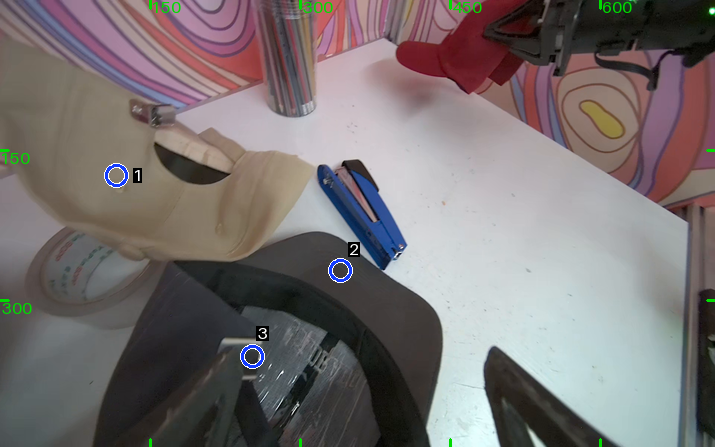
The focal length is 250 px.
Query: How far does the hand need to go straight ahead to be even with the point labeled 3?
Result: Roughly 2.4 cm.
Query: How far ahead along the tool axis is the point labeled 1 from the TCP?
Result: Approximately 14.2 cm.
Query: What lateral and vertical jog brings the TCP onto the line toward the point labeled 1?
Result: Go 20.4 cm left and 2.5 cm up.
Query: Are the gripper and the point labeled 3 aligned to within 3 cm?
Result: no
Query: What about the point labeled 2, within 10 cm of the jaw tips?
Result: no
